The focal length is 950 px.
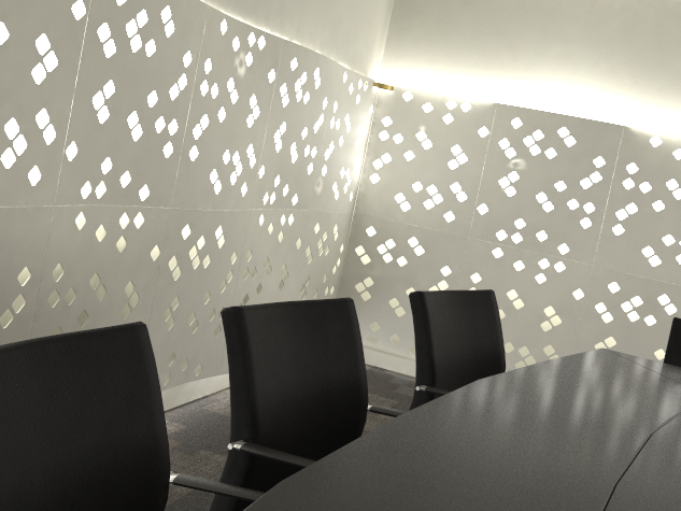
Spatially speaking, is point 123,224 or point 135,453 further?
point 123,224

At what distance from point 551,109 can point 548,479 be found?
3.42m

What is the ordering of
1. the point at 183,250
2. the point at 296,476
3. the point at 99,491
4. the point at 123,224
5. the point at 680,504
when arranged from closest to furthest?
the point at 296,476, the point at 99,491, the point at 680,504, the point at 123,224, the point at 183,250

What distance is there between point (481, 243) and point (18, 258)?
102 inches

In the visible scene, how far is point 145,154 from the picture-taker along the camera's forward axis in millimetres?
2869

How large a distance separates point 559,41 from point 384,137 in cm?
98

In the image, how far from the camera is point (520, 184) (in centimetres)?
446

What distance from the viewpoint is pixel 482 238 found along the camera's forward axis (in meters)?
4.53

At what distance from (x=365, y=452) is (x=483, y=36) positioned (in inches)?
144

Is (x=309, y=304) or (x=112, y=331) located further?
(x=309, y=304)

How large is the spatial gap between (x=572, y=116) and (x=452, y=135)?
0.58 meters

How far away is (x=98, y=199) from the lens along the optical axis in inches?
107

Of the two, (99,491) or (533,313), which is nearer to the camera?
(99,491)

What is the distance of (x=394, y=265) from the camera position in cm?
467

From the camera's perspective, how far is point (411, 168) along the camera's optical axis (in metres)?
4.63

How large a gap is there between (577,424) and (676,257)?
2755mm

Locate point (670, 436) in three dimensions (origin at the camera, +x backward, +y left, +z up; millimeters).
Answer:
(-1748, -608, -332)

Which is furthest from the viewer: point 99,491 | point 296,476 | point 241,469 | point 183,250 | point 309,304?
point 183,250

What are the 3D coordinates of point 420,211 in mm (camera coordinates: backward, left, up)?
(-4608, -386, 214)

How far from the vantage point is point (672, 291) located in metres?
4.22

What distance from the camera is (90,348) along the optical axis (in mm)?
1263

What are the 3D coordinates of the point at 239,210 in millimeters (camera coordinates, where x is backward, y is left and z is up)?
(-3495, 369, 166)

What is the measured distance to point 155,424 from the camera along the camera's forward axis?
4.40 feet
